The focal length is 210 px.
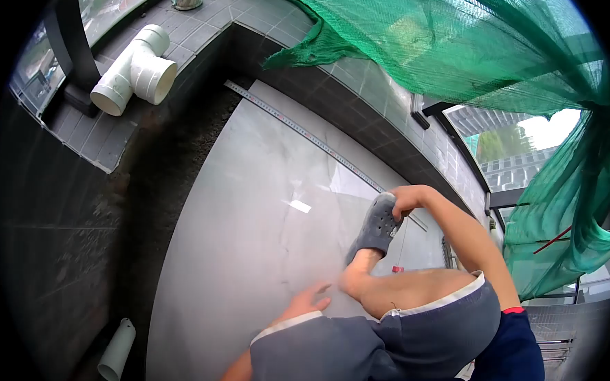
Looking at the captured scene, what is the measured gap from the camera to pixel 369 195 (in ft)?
2.274

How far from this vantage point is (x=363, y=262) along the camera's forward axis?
524 mm

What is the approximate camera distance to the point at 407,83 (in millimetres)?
560

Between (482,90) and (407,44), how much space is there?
27.0 cm

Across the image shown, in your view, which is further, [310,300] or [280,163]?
[280,163]

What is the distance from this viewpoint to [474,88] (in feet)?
1.399

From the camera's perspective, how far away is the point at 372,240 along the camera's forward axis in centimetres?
53.5

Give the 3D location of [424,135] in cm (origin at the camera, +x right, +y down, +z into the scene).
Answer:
(43.4, -20.6, 67.1)

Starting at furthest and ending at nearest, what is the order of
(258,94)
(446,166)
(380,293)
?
(446,166) → (258,94) → (380,293)

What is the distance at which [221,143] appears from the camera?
50.2 cm

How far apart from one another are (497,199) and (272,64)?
1737mm

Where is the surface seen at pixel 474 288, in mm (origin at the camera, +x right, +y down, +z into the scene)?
(183, 104, 154)

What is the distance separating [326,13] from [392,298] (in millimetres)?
724

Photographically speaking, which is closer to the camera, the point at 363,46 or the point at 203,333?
the point at 203,333

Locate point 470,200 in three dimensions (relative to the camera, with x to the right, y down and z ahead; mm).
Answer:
(840, 41, 835)

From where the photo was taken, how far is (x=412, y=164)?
2.344ft

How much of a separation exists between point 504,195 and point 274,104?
1.850 meters

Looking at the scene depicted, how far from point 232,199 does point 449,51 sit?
0.715 m

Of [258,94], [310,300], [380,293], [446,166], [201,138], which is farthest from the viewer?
[446,166]

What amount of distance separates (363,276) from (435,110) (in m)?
0.619

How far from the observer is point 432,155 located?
2.226 feet

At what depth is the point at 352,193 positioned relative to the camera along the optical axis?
667 millimetres

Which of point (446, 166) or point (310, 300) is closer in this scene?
point (310, 300)
